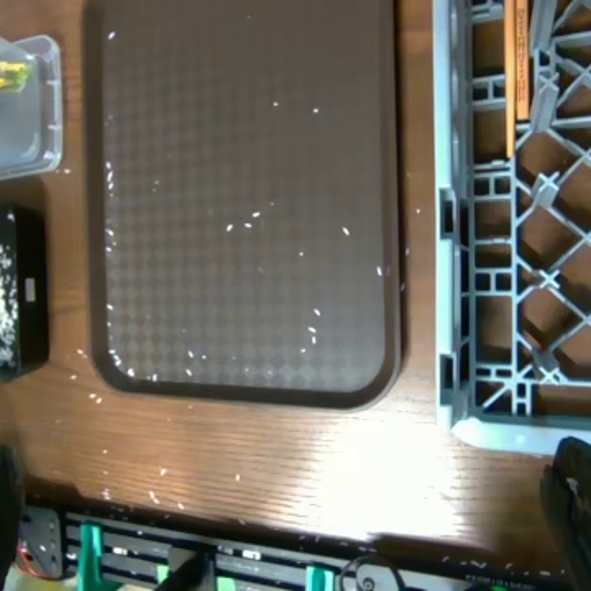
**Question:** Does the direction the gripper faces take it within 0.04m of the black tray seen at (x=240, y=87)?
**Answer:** nope

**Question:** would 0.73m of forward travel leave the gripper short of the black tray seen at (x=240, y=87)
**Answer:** nope

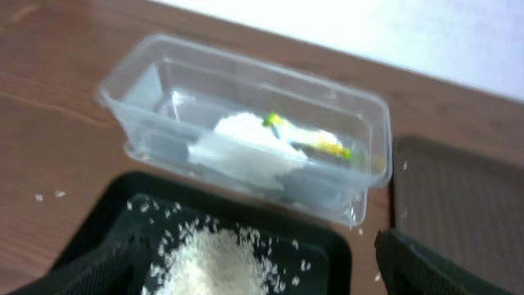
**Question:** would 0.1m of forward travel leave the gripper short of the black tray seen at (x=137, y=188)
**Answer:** yep

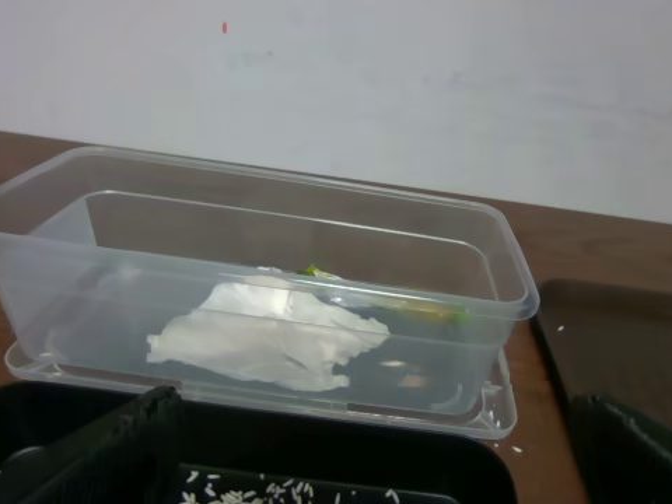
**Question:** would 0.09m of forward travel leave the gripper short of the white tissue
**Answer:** yep

